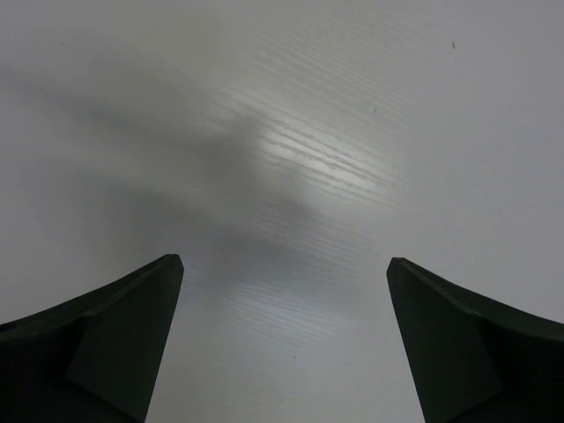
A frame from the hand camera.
straight-line distance the surface at x=315, y=65 to the surface at x=446, y=359	0.170 m
the surface at x=193, y=95 depth estimate	0.198 m
depth reading for the surface at x=509, y=71	0.221 m
